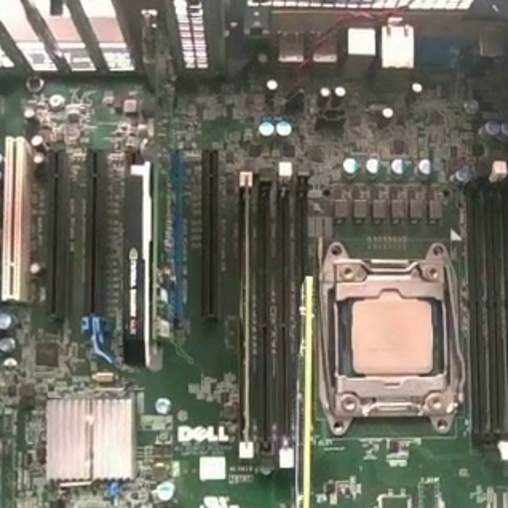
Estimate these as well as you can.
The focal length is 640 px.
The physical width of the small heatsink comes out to 1.8 in.
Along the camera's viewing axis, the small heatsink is 12.8 in out.
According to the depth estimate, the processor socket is 13.2 in from the camera.
